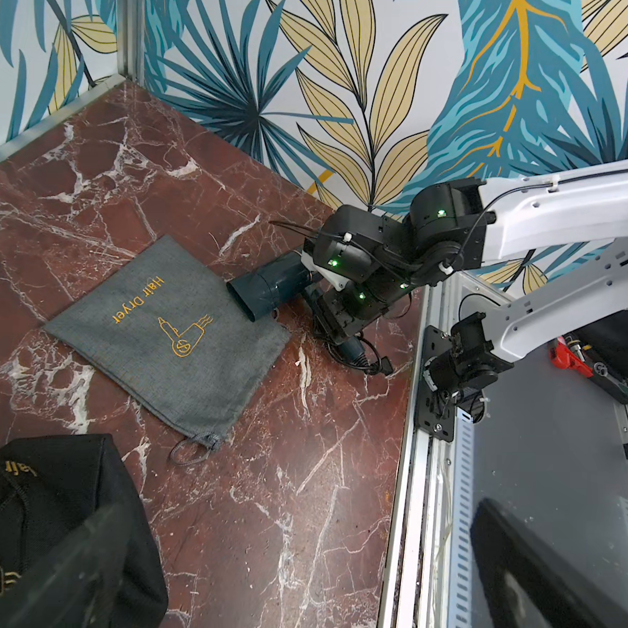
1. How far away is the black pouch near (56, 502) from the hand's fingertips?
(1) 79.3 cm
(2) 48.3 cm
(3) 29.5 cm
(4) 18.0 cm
3
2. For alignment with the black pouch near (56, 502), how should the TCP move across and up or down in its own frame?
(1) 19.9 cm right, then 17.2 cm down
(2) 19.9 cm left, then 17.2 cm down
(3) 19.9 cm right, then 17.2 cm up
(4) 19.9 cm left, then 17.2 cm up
2
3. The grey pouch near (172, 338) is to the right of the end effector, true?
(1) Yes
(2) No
2
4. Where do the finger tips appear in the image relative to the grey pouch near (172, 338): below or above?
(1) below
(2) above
1
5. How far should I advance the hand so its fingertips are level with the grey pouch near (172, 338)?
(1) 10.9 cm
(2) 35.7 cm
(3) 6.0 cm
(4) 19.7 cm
2
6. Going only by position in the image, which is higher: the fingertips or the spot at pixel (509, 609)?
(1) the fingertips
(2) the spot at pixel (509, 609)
1
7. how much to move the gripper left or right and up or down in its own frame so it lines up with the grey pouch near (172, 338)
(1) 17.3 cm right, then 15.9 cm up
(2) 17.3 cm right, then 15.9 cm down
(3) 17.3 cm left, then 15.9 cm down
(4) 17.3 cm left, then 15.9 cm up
3
